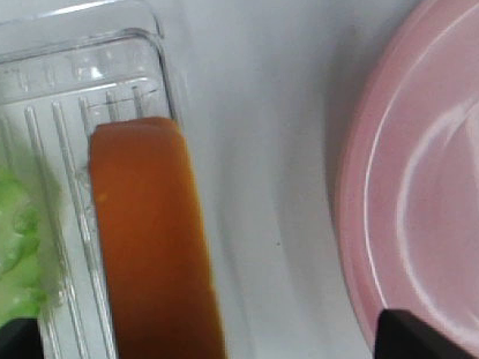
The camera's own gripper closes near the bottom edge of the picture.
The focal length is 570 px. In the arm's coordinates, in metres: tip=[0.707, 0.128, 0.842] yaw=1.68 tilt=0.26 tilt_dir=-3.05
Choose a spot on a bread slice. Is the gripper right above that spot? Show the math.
Bread slice: at (166, 334)
Spot straight below the gripper: (204, 354)
Gap right in the picture ≈ -0.008 m
Gap up in the picture ≈ 0.013 m
Picture right, in the arm's axes = (cos(yaw), sin(yaw)) = (cos(1.68), sin(1.68)) = (-0.109, 0.994)
Picture up, in the arm's axes = (-sin(yaw), cos(yaw)) = (-0.994, -0.109)
Move = gap right × picture right + gap up × picture up = -0.008 × (-0.109, 0.994) + 0.013 × (-0.994, -0.109) = (-0.012, -0.009) m
Target = tip + move = (0.707, 0.128) + (-0.012, -0.009) = (0.695, 0.119) m
Length of the move = √((-0.012)² + (-0.009)²) = 0.015 m
Lined up (within 0.02 m)? 0.015 < 0.02, so yes
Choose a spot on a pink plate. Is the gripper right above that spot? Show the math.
Pink plate: at (459, 207)
Spot straight below the gripper: (204, 354)
Gap right in the picture ≈ 0.101 m
Gap up in the picture ≈ 0.022 m
Picture right, in the arm's axes = (cos(yaw), sin(yaw)) = (cos(1.68), sin(1.68)) = (-0.109, 0.994)
Picture up, in the arm's axes = (-sin(yaw), cos(yaw)) = (-0.994, -0.109)
Move = gap right × picture right + gap up × picture up = 0.101 × (-0.109, 0.994) + 0.022 × (-0.994, -0.109) = (-0.033, 0.098) m
Target = tip + move = (0.707, 0.128) + (-0.033, 0.098) = (0.674, 0.226) m
Length of the move = √((-0.033)² + 0.098²) = 0.103 m
Lined up (within 0.02 m)? 0.103 ≥ 0.02, so no
